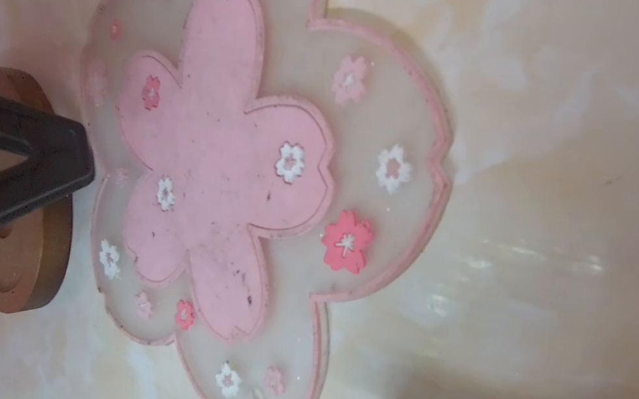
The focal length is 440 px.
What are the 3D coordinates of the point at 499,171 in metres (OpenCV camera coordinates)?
(0.038, -0.005, 0.088)

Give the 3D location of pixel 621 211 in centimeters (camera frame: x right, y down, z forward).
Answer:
(5.5, 0.2, 7.5)

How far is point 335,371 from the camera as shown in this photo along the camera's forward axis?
114 millimetres

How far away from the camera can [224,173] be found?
0.138 metres

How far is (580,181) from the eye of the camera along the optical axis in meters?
0.079

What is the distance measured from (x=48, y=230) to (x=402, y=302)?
16.5 centimetres

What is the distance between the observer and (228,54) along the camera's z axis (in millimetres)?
137

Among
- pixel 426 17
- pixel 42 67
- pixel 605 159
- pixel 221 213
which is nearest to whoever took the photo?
pixel 605 159

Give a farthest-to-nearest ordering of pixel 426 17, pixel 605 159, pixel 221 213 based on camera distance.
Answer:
pixel 221 213
pixel 426 17
pixel 605 159

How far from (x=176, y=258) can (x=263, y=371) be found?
0.050 m

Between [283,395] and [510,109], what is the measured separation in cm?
9.5

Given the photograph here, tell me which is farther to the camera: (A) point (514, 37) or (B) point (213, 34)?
(B) point (213, 34)

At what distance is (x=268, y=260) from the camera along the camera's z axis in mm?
127

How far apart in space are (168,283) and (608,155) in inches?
5.43

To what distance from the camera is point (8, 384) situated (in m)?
0.260

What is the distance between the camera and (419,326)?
0.325ft

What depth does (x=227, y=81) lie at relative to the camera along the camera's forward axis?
0.448 ft

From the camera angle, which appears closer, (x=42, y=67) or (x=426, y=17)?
(x=426, y=17)

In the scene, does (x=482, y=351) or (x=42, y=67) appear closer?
(x=482, y=351)

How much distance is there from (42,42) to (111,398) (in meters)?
0.149

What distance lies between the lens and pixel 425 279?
0.098m

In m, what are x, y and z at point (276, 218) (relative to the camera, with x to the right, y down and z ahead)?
(-0.012, 0.006, 0.125)
